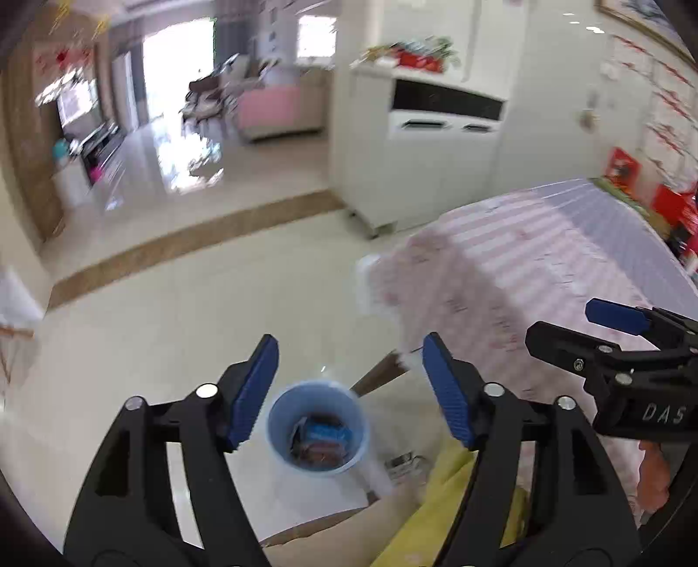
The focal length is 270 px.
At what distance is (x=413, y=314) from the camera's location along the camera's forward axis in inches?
14.83

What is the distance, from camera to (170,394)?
0.72 metres

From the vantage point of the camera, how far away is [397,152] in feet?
3.59

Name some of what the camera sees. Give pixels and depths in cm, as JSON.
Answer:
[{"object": "blue wrapper", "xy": [325, 434], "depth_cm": 69.3}, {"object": "white cabinet", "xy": [415, 165], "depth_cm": 119.5}, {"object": "pink checked cloth", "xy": [545, 262], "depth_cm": 27.6}, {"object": "light blue waste bin", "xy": [279, 418], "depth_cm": 58.5}]

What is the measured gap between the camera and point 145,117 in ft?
10.61

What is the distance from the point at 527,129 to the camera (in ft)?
3.80

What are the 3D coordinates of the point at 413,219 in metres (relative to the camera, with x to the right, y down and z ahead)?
(0.355, -0.282, 1.480)

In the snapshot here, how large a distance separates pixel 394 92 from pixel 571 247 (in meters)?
0.88

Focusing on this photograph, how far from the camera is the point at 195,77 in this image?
3.46m

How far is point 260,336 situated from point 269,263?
392 mm

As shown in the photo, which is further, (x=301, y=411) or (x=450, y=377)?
(x=301, y=411)

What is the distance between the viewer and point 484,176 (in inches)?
59.64

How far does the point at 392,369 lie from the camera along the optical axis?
1.810 feet

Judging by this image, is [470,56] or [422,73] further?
[470,56]

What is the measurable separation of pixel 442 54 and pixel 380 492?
6.190ft

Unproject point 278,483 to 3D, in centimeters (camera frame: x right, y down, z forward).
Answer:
(-21.2, 63.2, 58.5)

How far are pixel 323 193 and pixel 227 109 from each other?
229.3 centimetres

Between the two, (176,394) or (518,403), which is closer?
(518,403)
